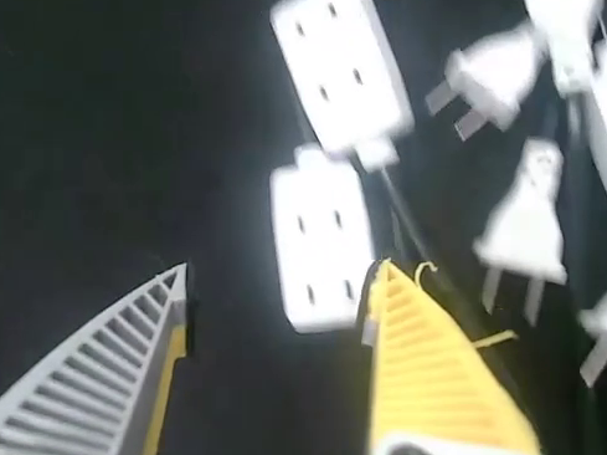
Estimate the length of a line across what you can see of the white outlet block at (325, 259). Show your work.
Physical span ≈ 5.9 cm
Opposite edges: (312, 147), (334, 329)
Span in the image = √((334 - 312)² + (329 - 147)²) = 183 px
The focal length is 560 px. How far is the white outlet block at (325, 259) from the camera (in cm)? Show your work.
Depth = focal length × physical span / span in the image = 560 × 5.9 / 183 = 18.1 cm
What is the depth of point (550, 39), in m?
0.17
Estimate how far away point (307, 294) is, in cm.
17.6
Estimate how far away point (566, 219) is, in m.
0.17
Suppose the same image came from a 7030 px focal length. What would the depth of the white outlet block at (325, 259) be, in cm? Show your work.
Depth = focal length × physical span / span in the image = 7030 × 5.9 / 183 = 226.7 cm
